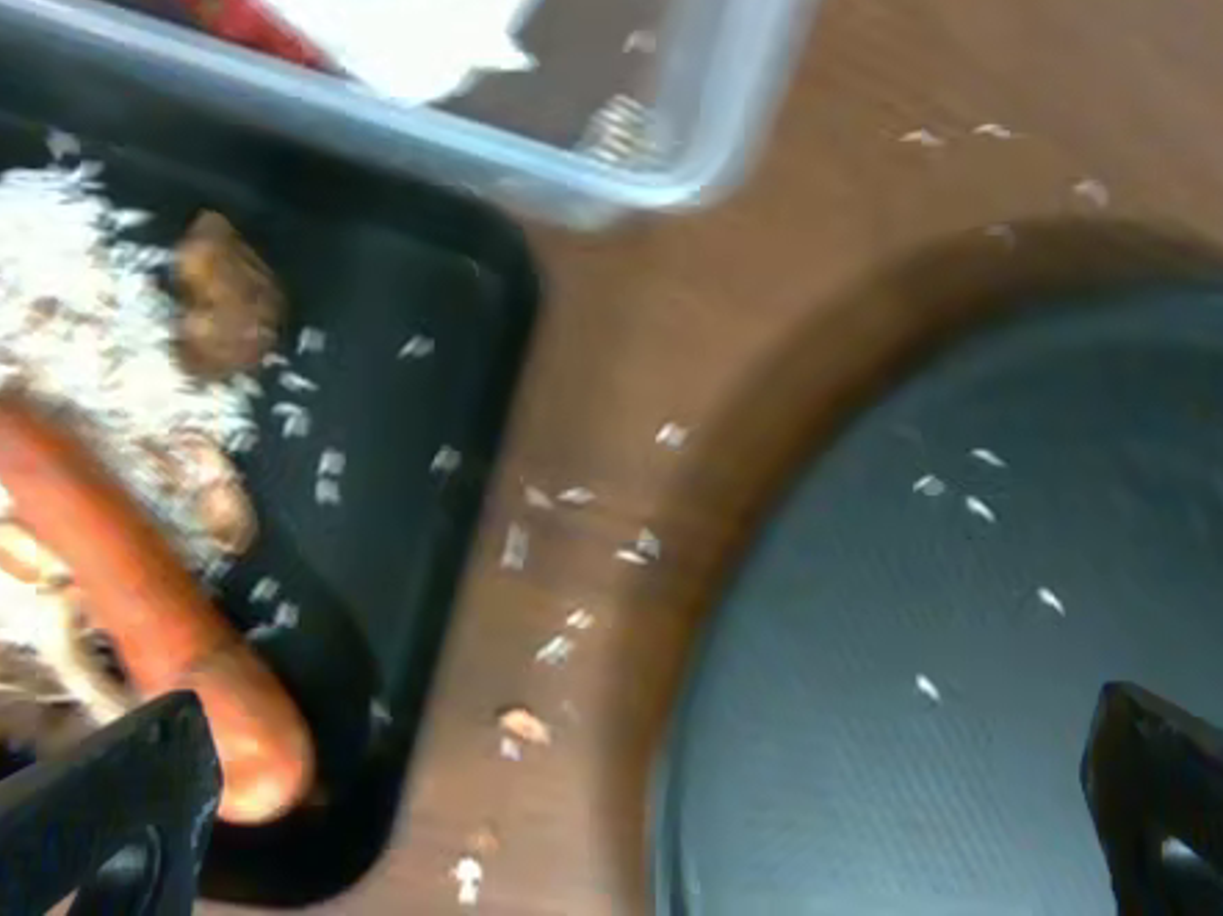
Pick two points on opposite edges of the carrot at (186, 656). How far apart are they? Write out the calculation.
Actual size ≈ 13.1 cm
Edge pixels: (5, 391), (291, 809)
Apparent size = √((291 - 5)² + (809 - 391)²) = 506 px
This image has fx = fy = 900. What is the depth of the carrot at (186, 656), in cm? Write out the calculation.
Depth = focal length × actual size / apparent size = 900 × 13.1 / 506 = 23.3 cm
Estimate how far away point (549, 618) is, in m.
0.277
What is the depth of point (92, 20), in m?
0.162
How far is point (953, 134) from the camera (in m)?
0.308
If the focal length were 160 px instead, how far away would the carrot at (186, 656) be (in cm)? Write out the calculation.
Depth = focal length × actual size / apparent size = 160 × 13.1 / 506 = 4.1 cm
